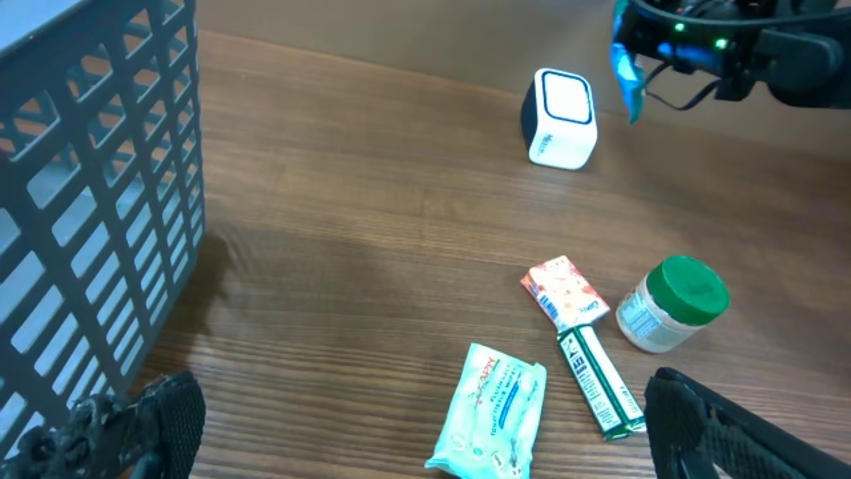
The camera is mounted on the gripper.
Q: Say the depth of the green packet. Measure in centimetres. Return JSON.
A: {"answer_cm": 35.5}
Q: Say the depth of the jar. Measure in centimetres. Return JSON.
A: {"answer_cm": 37.5}
Q: Need the left-right offset of the green packet wrt the fingertips. Measure in centimetres. Return JSON. Positive means right.
A: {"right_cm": 15.7}
Q: What vertical correction in the tool frame aligns the tool tip with the green packet in centimetres? Return JSON. Count down as positive.
A: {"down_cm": 21.0}
Q: Test item: indicate whether the jar is located left or right of the gripper. Return JSON.
A: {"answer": "right"}
